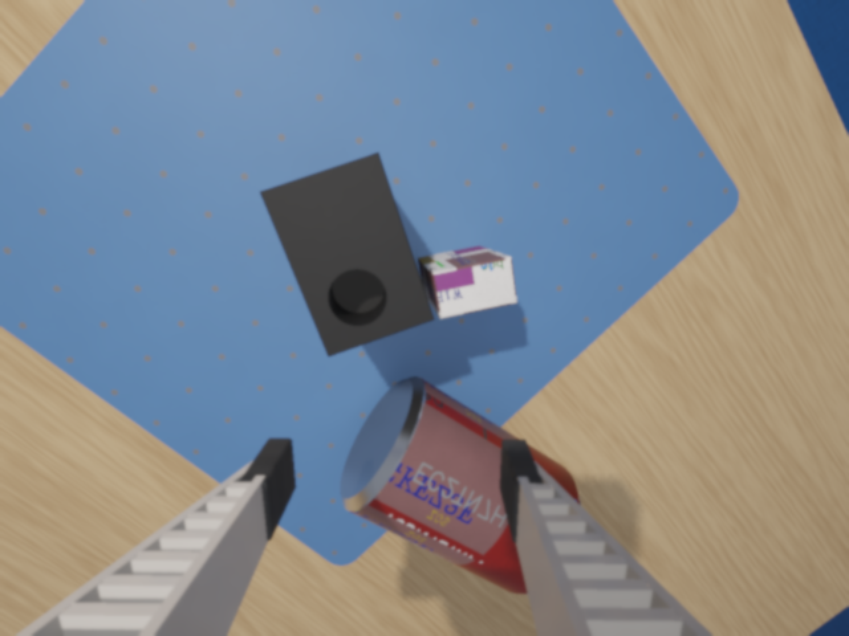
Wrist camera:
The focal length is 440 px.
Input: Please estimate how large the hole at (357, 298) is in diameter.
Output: 2.2 cm
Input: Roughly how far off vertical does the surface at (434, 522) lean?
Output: 80°
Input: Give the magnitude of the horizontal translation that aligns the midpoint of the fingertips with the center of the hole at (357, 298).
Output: 4.6 cm
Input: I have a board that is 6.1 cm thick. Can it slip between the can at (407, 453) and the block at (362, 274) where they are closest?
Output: no
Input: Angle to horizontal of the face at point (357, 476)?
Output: 90°
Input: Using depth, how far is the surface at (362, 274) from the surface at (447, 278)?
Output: 3.6 cm
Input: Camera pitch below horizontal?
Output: 74°
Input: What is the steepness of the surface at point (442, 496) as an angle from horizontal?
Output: 11°
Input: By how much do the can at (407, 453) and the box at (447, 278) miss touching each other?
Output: 3.8 cm
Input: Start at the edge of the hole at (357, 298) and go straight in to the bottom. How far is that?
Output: 2.2 cm
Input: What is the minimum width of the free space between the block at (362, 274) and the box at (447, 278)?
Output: 0.4 cm
